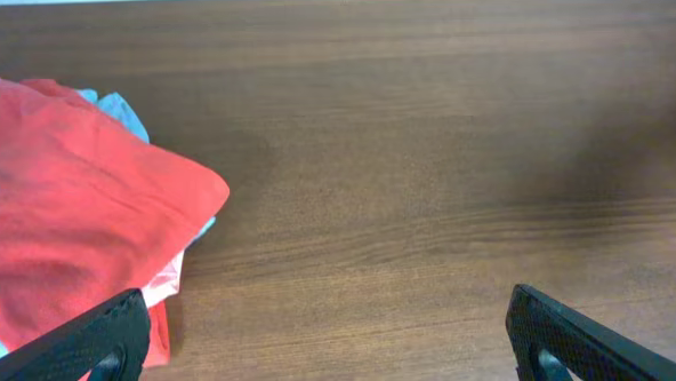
I need to move sideways to line up with the garment located at (54,157), and the move is 202 mm left.
Looking down the gripper's axis, the fingertips are behind the garment located at (54,157) by 175 mm.
